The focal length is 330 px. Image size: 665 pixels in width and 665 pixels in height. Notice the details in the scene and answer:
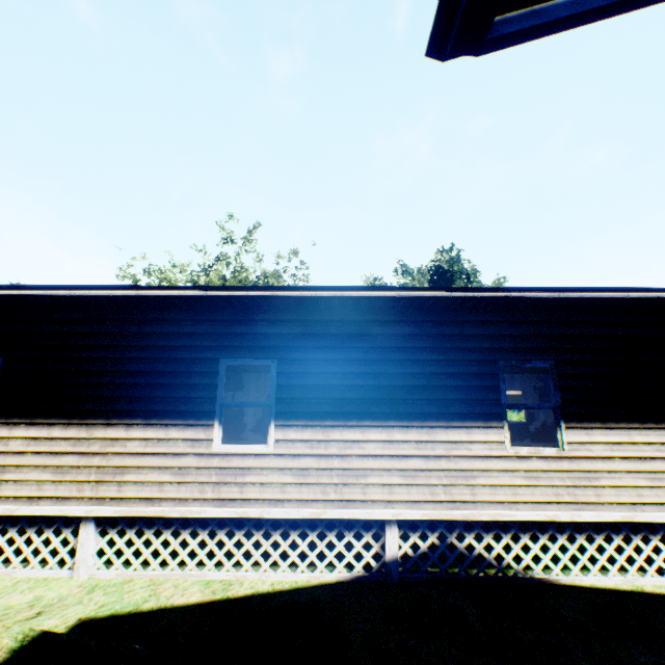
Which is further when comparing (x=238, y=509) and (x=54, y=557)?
(x=54, y=557)

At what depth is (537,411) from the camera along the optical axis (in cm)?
1548

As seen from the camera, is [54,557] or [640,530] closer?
[640,530]

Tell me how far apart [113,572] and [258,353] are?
4182 mm

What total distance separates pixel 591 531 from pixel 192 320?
306 inches

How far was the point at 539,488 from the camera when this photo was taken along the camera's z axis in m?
5.54

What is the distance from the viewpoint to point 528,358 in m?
6.00

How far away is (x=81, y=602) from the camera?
4.70m

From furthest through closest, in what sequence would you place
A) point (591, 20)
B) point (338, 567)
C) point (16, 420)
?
1. point (16, 420)
2. point (338, 567)
3. point (591, 20)

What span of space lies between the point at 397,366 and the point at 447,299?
1531 mm

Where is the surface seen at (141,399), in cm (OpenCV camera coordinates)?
(-338, 119, 590)

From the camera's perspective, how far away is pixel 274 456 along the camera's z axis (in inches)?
224

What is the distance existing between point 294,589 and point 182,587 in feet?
5.66

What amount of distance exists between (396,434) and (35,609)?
564cm

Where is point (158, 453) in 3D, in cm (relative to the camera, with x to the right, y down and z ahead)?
(-299, 208, 571)

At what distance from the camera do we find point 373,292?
4996 millimetres

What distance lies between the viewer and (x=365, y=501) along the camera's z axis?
18.1 ft

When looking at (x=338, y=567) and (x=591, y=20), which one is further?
(x=338, y=567)

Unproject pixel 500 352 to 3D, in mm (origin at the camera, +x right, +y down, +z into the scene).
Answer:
(3040, 367, 6023)

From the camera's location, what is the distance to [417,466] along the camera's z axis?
5.63 m

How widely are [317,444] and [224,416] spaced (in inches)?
438

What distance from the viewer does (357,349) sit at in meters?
6.06

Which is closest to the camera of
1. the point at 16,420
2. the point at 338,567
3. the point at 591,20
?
the point at 591,20
